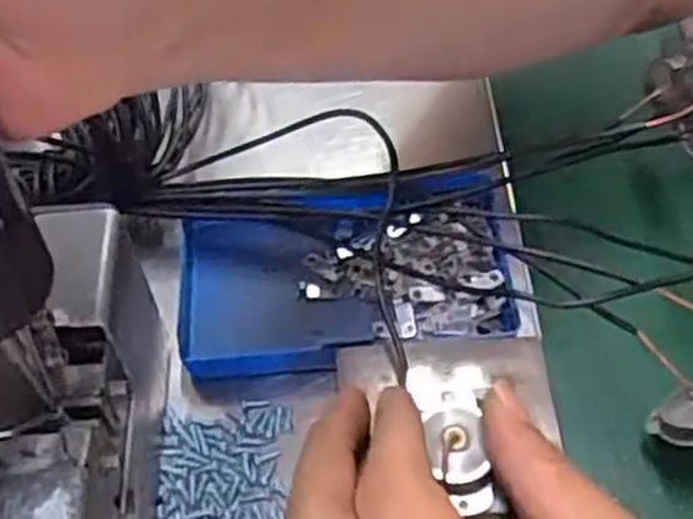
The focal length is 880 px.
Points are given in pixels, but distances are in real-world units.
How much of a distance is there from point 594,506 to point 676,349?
13.6 cm

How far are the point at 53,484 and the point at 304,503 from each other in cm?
6.0

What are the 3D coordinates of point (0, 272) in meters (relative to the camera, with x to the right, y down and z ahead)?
(-0.064, 0.002, 0.161)

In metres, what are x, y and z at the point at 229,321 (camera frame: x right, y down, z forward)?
(-0.041, 0.022, 0.311)

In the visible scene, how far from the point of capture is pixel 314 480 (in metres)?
0.222

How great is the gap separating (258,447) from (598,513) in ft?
0.368

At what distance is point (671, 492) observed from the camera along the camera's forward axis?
0.295 meters

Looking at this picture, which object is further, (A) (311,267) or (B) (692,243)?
(B) (692,243)

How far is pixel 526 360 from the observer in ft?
0.886

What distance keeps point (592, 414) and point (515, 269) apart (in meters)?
0.059

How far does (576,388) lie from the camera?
31.7cm

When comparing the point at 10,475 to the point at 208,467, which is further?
the point at 208,467

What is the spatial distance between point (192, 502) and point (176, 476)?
1.0 centimetres

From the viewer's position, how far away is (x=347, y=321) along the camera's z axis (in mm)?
308

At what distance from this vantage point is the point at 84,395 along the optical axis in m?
0.218

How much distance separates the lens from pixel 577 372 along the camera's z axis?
0.319 m

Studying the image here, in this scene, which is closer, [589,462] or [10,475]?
[10,475]

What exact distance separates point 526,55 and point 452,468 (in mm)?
146

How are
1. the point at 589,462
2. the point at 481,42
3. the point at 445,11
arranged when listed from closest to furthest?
1. the point at 445,11
2. the point at 481,42
3. the point at 589,462

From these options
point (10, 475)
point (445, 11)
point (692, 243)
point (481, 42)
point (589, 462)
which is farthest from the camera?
point (692, 243)

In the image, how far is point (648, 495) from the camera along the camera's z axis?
0.295 m

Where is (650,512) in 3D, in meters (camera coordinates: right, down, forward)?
(0.101, 0.084, 0.292)

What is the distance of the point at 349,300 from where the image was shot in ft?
1.022
